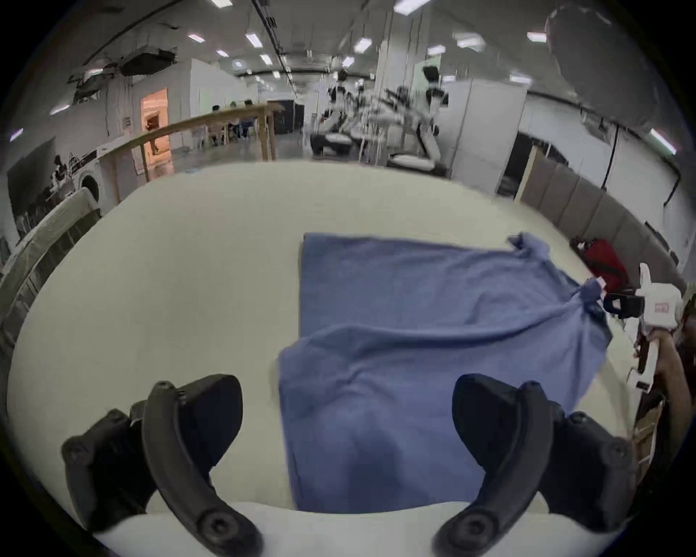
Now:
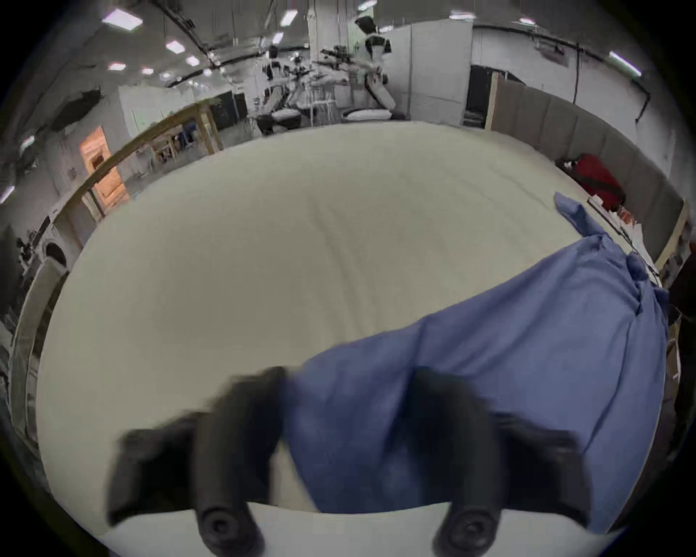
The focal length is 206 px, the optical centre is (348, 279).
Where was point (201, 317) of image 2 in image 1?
[262, 288]
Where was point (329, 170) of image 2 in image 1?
[370, 214]
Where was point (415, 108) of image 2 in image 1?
[457, 164]
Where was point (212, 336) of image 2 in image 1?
[270, 302]
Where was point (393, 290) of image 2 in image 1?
[394, 307]
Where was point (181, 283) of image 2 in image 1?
[246, 262]
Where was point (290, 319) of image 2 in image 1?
[327, 306]
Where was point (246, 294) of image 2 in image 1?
[299, 283]
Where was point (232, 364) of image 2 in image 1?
[282, 322]
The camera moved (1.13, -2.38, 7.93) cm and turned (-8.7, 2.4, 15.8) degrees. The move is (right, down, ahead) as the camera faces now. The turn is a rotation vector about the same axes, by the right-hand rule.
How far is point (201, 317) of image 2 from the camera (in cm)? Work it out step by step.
Same point in image 1: (262, 288)
Lens distortion: too large to triangulate
Depth ≈ 12.9 cm
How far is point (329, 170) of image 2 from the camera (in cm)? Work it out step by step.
Same point in image 1: (370, 214)
Lens distortion: too large to triangulate
Depth ≈ 27.9 cm
